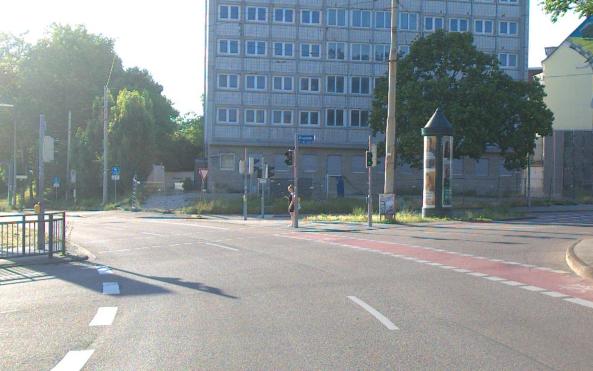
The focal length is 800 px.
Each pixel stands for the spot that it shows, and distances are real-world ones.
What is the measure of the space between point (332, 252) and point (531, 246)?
5262mm

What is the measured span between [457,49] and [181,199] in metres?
23.4

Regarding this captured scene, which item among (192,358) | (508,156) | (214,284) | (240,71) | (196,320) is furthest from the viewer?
(240,71)

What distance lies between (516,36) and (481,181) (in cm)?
1269

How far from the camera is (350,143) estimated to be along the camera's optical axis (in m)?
68.1

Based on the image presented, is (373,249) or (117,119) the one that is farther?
(117,119)

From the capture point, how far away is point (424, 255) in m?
17.9

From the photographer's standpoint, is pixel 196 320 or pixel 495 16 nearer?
pixel 196 320

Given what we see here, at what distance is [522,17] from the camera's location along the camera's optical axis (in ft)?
231

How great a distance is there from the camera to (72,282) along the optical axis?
13.7 m

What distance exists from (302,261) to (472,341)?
896 centimetres

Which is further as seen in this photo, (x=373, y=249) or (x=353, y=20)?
(x=353, y=20)

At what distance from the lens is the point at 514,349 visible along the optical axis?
25.4 feet

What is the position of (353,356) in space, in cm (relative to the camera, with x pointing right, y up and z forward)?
(53, -151, 744)

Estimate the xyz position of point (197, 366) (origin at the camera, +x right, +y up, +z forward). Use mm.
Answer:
(-864, -1508, 7073)

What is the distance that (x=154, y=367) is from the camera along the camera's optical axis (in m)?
7.08

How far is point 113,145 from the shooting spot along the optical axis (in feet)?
224

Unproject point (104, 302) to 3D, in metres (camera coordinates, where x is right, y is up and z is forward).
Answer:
(-2.64, -1.54, 11.16)

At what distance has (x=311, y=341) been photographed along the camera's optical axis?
8.15 metres

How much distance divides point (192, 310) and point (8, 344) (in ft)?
8.94

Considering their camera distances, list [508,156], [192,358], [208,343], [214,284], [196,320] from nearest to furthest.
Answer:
[192,358] < [208,343] < [196,320] < [214,284] < [508,156]

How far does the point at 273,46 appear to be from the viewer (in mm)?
67790

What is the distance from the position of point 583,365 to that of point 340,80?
208ft
